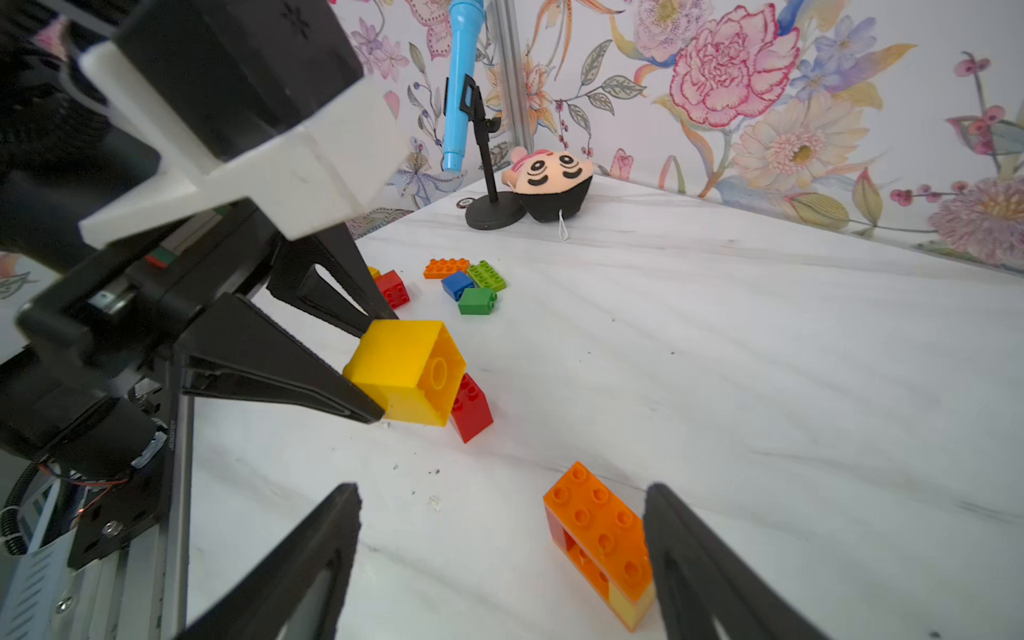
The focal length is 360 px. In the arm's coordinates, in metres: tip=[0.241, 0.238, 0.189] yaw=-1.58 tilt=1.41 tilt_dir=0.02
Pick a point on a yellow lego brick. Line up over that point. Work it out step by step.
Yellow lego brick: pixel (407, 365)
Spot straight below the gripper: below the picture
Gap right in the picture ~ -0.037 m
Gap up in the picture ~ 0.054 m
Picture right, in the arm's axes = (cos(yaw), sin(yaw)) = (cos(-1.58), sin(-1.58)) = (-0.009, -1.000)
Picture up, in the arm's axes = (-sin(yaw), cos(yaw)) = (1.000, -0.009)
Move = gap right * picture right + gap up * picture up = -0.037 * (-0.009, -1.000) + 0.054 * (1.000, -0.009) = (0.054, 0.037) m
Target = tip + move = (0.241, 0.238) + (0.054, 0.037) = (0.295, 0.275) m
Distance to move = sqrt(0.054**2 + 0.037**2) = 0.065 m
Lined up before moving (within 0.02 m)? 0.065 >= 0.02, so no
